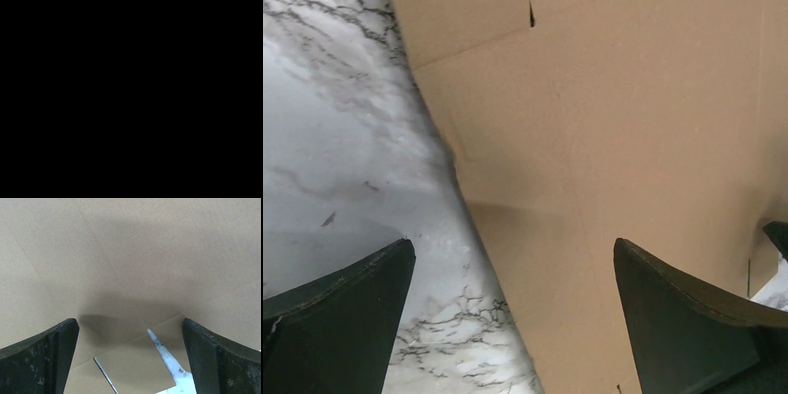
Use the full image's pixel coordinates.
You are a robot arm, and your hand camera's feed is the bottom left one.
Relative to the gripper, the slit at 106,376 is on the left.
The lateral shift required before the jaws line up with the notch at 162,351 is 0.029 m right.
The distance between the lens and the notch at 162,351 is 0.161 m.
